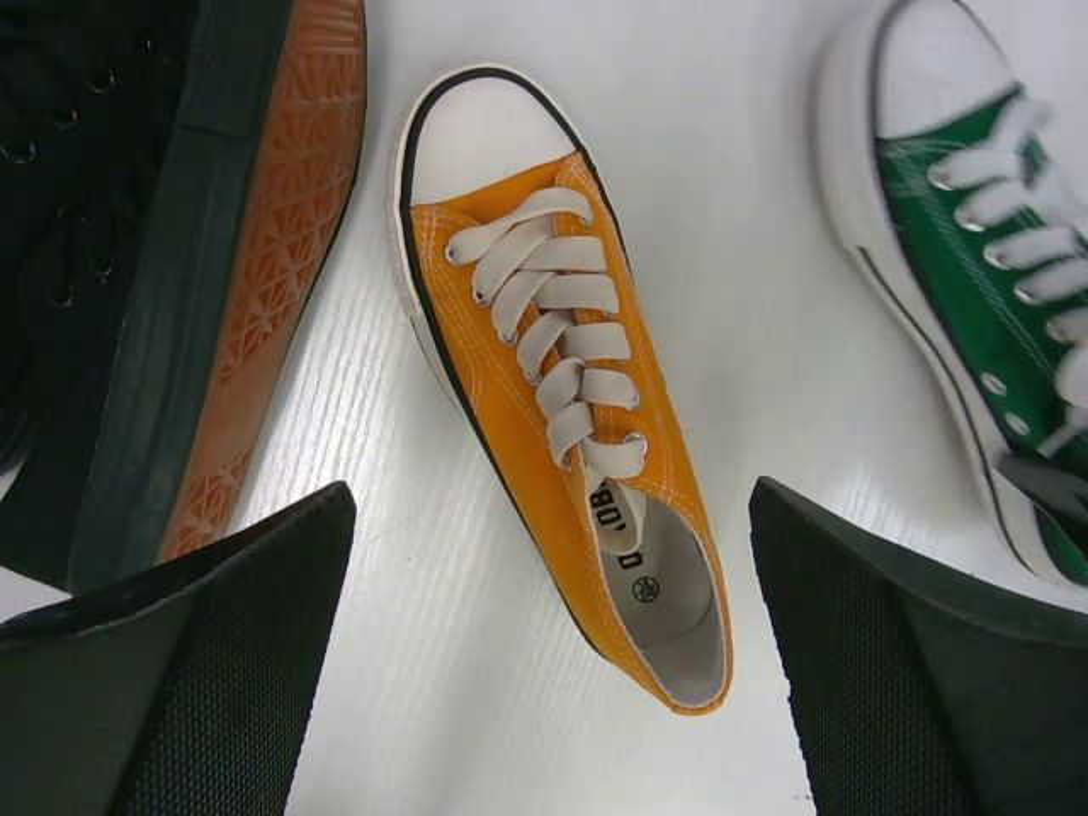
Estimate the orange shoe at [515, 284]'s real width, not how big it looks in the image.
7.3 cm
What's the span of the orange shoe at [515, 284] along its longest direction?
22.9 cm
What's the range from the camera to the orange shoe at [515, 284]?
23.1 cm
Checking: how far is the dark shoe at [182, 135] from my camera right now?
17.6 cm
